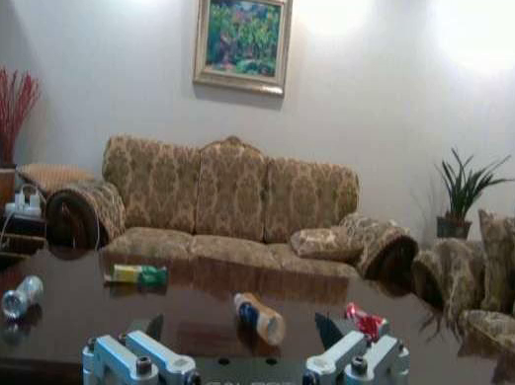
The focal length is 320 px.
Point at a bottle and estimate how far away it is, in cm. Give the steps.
Location: (254, 314)
Endpoints: (251, 327), (268, 307)
Span in pixels = √((268 - 251)² + (327 - 307)²) = 26 px
Physical span ≈ 7.3 cm
Distance = focal length · physical span / span in pixels = 320 · 7.3 / 26 = 89.8 cm
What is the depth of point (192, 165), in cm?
256.0
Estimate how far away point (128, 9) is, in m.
2.698
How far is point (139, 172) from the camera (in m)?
2.505
